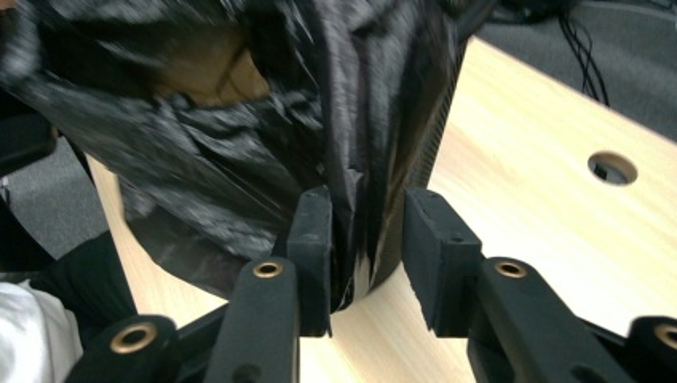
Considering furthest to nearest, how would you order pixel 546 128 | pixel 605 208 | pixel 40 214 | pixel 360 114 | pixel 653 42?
pixel 653 42, pixel 40 214, pixel 546 128, pixel 605 208, pixel 360 114

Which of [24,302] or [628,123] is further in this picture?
[628,123]

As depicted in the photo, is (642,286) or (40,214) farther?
(40,214)

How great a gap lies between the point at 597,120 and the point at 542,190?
0.146 metres

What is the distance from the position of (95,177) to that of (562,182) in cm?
59.6

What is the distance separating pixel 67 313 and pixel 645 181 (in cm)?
67.5

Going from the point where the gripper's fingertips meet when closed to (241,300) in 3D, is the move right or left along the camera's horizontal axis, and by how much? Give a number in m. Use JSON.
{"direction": "left", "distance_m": 0.025}

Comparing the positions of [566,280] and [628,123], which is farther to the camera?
[628,123]

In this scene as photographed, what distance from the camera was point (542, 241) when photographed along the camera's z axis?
1.188 ft

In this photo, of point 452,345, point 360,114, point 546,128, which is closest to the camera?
point 360,114

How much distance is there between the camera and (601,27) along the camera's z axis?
1.571m

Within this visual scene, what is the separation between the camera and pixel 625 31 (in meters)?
1.543

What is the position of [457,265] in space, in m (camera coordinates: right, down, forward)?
(0.025, 0.016, 0.074)

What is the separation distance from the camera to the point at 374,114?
9.8 centimetres

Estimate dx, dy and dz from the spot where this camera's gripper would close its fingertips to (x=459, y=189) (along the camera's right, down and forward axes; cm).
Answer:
(13.3, -0.9, 29.4)

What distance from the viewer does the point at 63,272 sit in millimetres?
468

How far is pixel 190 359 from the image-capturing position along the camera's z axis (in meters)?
0.061

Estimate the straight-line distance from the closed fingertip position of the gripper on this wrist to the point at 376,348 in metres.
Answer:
0.251

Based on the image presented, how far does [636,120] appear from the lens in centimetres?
125.5

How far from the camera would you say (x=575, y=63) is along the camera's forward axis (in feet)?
4.768

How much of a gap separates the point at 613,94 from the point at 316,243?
169.9cm

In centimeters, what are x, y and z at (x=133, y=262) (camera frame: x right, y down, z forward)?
(-23.1, 8.1, 39.0)

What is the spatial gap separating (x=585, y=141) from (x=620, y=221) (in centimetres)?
11.3

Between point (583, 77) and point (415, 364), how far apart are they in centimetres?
156.3

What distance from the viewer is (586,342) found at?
1.97 inches

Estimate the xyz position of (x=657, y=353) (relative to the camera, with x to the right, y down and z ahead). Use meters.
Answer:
(0.051, 0.026, 0.055)

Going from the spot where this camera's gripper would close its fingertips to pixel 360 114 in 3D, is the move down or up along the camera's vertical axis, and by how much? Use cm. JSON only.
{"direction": "up", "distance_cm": 2.8}
